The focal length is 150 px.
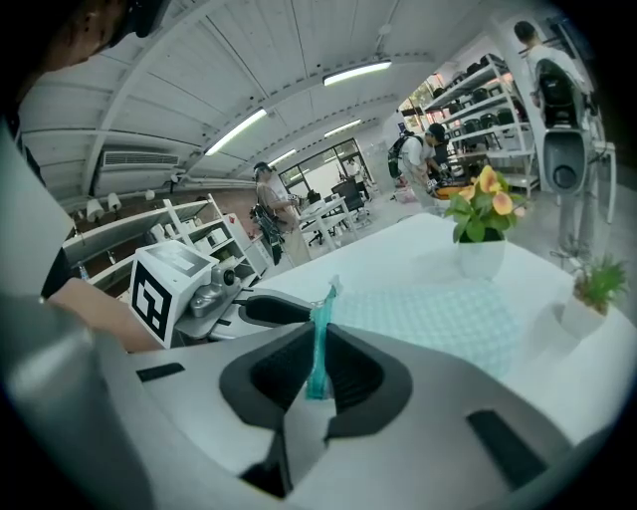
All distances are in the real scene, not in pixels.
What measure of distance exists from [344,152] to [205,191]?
180.72 inches

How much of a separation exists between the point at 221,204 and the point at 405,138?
4.22m

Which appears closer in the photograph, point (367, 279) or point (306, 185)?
point (367, 279)

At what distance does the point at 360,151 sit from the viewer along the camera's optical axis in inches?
188.47

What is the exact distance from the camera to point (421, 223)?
399 mm

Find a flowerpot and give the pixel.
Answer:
(481, 254)

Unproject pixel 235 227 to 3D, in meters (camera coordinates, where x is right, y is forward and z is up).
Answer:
(-1.782, 2.898, 0.503)

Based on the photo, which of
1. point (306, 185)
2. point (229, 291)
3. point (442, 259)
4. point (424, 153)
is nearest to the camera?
point (229, 291)

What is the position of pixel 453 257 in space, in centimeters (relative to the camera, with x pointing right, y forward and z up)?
(25.1, 22.9, -1.1)

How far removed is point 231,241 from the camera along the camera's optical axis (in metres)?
2.73

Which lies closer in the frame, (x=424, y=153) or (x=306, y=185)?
(x=424, y=153)

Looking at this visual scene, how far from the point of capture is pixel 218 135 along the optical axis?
2.02 m

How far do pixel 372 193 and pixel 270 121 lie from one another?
4.15m

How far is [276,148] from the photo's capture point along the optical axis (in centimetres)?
366.6

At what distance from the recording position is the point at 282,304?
0.15m

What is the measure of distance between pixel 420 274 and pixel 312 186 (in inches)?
207.94

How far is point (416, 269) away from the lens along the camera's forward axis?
0.26 m

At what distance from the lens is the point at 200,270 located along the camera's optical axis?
122 millimetres
